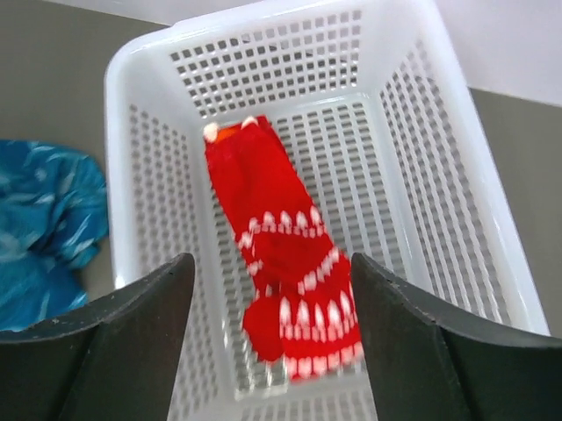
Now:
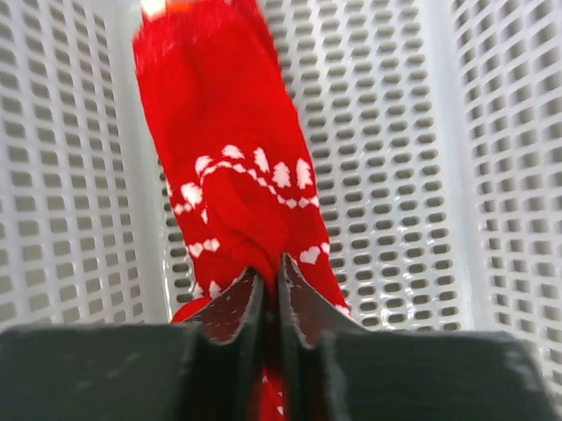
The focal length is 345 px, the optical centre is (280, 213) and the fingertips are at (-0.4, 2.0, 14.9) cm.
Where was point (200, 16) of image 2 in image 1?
[242, 136]
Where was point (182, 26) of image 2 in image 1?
[234, 144]
